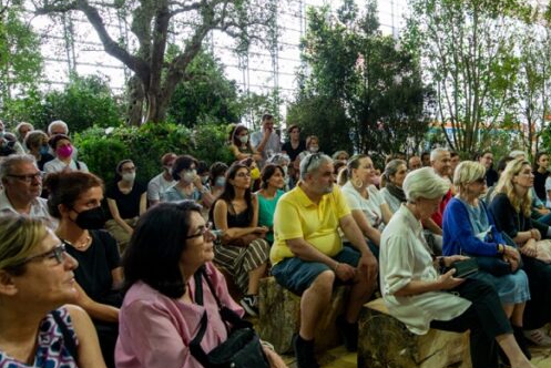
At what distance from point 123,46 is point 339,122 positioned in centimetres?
399

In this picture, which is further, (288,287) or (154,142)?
(154,142)

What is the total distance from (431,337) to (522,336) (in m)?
0.87

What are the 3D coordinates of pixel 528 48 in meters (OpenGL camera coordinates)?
(5.16, 2.78, -9.80)

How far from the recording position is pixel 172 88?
9.57m

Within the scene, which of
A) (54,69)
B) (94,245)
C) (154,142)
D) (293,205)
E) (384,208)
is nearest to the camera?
(94,245)

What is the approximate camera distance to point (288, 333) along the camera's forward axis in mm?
3348

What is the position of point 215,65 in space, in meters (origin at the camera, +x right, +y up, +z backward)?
(-1.07, 2.31, -10.57)

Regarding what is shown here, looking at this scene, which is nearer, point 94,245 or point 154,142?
point 94,245

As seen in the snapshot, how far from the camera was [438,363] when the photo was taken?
2.63 m

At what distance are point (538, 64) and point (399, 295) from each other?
9702 millimetres

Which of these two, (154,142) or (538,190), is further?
(154,142)

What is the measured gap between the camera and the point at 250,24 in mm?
9385

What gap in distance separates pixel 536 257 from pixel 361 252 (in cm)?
110

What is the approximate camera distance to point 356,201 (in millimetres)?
3919

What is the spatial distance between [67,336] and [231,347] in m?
0.46

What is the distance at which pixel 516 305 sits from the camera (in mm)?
2891

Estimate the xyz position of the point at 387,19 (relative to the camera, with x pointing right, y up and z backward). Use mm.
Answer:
(4092, 5982, -18349)

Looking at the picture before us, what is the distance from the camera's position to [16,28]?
912 cm

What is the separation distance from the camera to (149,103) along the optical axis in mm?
9592

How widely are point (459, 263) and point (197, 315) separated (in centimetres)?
147

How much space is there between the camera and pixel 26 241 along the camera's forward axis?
1.32 m

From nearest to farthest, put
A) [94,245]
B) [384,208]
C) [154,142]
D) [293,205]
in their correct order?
1. [94,245]
2. [293,205]
3. [384,208]
4. [154,142]
